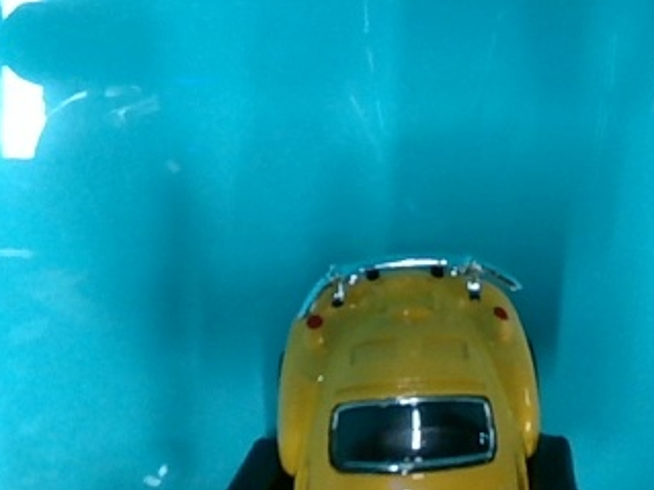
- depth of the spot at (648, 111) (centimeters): 16.0
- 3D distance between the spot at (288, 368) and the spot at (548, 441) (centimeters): 5.3
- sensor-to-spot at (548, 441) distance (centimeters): 15.3
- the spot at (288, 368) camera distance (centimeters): 14.3
